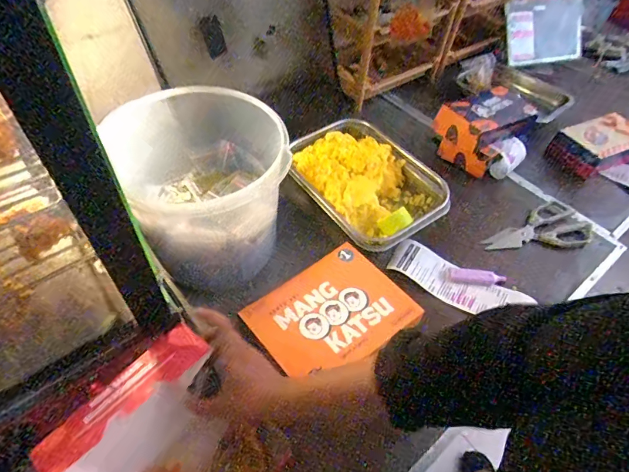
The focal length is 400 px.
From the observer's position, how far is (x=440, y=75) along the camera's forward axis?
39.30 inches

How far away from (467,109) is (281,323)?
538mm

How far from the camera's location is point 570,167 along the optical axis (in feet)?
2.645

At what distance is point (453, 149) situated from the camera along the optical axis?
0.821 metres

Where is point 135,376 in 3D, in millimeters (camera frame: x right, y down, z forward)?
(-184, 145, 414)

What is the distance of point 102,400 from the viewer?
398mm

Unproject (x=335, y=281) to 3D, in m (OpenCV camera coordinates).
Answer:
(0.032, 0.070, 0.614)

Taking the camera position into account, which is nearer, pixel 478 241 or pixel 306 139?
pixel 478 241

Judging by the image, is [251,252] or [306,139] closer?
[251,252]

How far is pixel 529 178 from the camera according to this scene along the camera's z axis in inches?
31.91

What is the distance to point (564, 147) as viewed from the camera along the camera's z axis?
2.678ft

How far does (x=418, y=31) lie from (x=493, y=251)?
53.7 centimetres

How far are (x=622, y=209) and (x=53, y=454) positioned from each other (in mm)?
973

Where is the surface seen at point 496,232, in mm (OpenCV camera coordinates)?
(331, -7, 730)

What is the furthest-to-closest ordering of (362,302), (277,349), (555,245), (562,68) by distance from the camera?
(562,68) → (555,245) → (362,302) → (277,349)

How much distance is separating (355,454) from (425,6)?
2.786 ft

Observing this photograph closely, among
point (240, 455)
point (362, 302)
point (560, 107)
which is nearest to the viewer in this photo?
point (240, 455)

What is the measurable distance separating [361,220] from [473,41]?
71.9 cm

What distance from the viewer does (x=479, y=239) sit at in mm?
728

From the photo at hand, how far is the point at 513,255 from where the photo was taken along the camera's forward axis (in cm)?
71.7

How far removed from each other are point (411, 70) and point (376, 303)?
662 millimetres

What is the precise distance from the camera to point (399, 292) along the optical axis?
0.609m

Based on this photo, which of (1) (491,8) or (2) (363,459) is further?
(1) (491,8)
